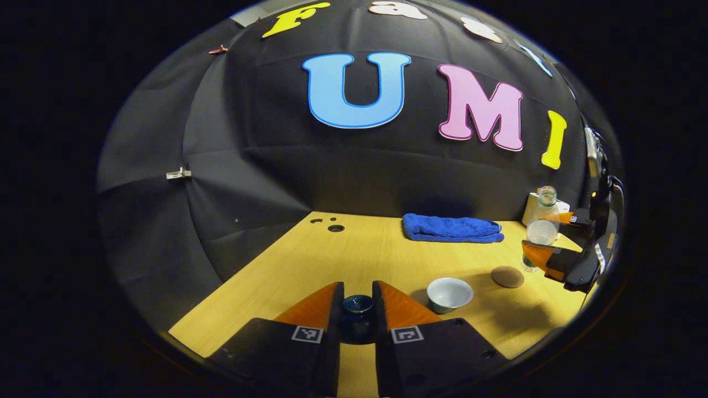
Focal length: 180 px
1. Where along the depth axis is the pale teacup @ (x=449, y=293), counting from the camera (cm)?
25
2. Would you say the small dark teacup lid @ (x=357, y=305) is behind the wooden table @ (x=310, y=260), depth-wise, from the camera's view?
No
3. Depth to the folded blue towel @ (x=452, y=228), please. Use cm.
57
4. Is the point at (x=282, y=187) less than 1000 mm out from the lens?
Yes
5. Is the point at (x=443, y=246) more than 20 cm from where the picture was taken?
Yes
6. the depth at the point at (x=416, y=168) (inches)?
22
